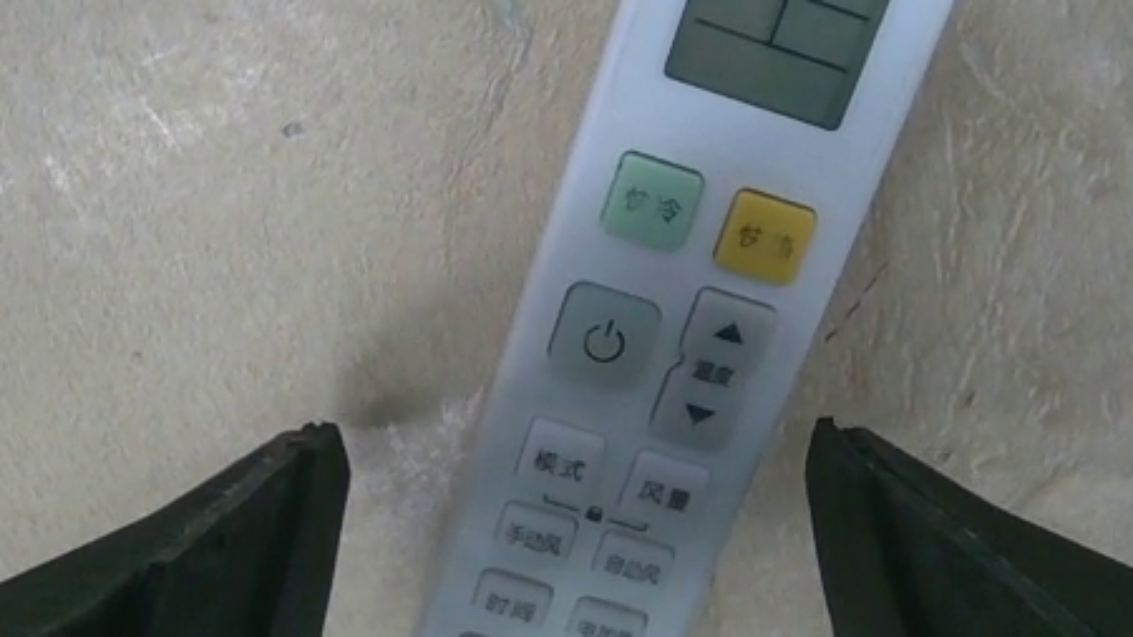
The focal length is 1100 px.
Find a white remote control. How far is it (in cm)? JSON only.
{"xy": [726, 242], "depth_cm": 12.9}
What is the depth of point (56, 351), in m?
0.16
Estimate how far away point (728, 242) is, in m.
0.13
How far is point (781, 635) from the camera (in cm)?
17.0
